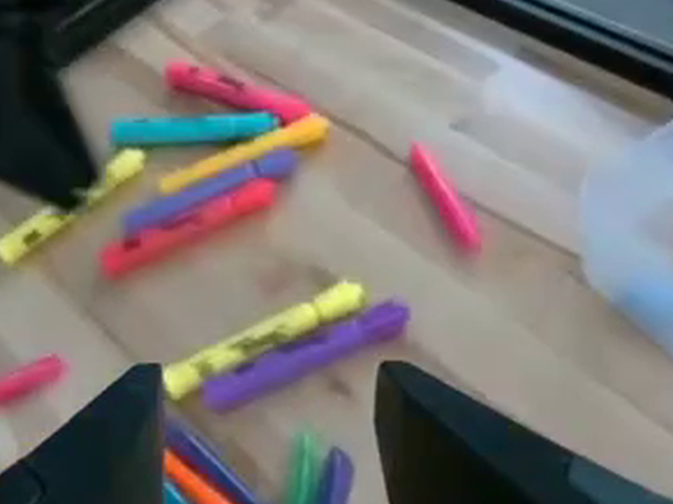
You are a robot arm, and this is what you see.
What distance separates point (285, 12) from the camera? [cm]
61.0
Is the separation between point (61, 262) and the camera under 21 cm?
no
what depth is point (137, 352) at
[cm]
44.4
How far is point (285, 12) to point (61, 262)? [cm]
27.3
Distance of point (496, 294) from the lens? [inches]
17.4
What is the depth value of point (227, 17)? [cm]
61.5
